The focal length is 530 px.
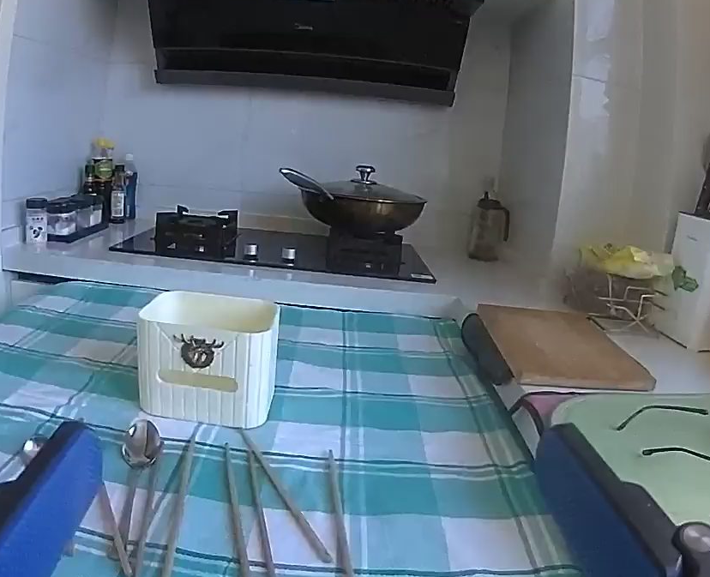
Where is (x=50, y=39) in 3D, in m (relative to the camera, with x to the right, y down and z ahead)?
(-0.766, -0.631, 1.067)

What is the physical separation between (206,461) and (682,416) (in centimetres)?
54.7

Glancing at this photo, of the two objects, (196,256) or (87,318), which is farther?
(196,256)

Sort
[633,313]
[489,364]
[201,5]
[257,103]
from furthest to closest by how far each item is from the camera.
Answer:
[257,103], [201,5], [633,313], [489,364]

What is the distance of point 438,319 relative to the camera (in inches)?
42.15

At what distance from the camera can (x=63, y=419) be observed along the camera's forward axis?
21.56 inches

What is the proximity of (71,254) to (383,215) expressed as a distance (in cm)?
72.8

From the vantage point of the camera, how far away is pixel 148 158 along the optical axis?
5.051ft

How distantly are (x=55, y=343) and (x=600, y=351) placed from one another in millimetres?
864

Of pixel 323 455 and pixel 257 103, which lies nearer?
pixel 323 455

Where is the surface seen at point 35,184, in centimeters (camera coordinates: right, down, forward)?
(-80.1, -25.7, 113.4)

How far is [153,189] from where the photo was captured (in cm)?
156.4

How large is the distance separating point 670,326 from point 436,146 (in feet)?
2.975

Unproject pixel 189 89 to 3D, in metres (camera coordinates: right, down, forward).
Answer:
(-0.506, -0.616, 1.494)

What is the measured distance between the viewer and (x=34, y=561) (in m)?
0.075

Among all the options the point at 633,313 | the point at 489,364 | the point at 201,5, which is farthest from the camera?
the point at 201,5

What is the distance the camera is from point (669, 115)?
0.944 meters

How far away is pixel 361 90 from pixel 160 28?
1.992 feet

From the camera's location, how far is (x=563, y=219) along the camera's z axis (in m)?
1.127

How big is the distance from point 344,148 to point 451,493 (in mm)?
1223

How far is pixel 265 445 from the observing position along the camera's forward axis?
1.900 ft

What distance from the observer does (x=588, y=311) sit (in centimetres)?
100.8
